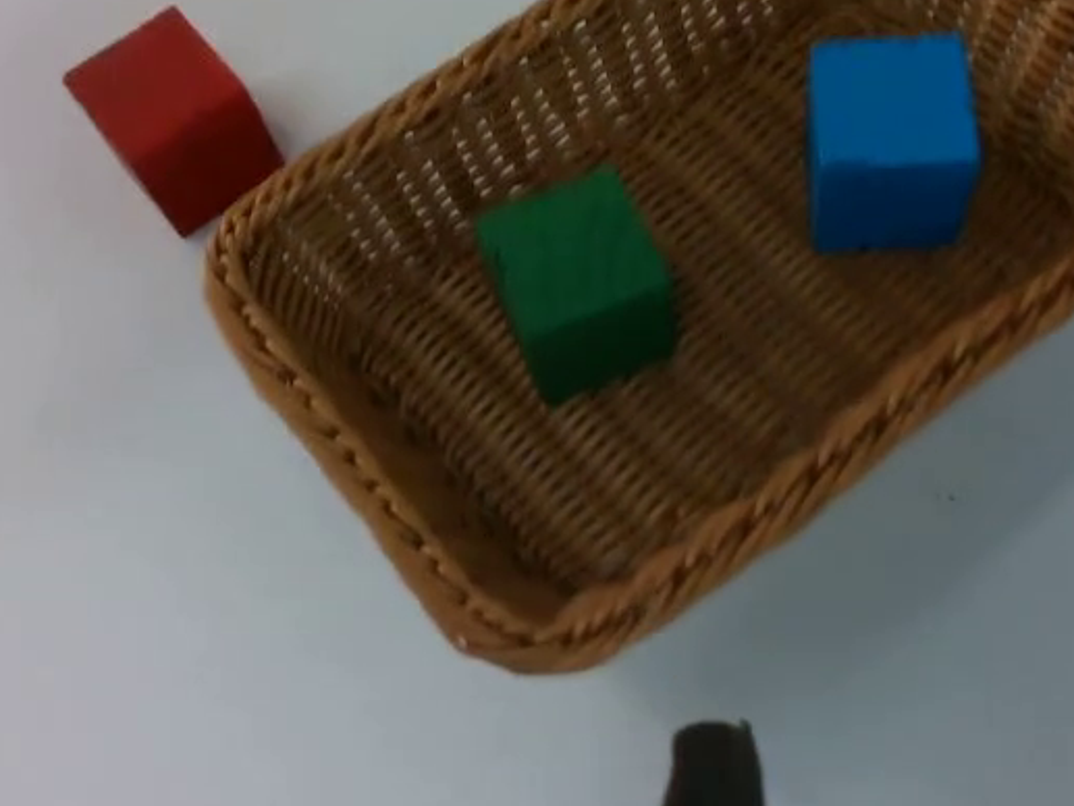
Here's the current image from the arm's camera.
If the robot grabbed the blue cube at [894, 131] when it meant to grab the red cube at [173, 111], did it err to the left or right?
Right.
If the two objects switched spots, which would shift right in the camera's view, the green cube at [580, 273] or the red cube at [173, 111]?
The red cube.
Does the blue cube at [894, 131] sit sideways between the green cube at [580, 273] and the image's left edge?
No.
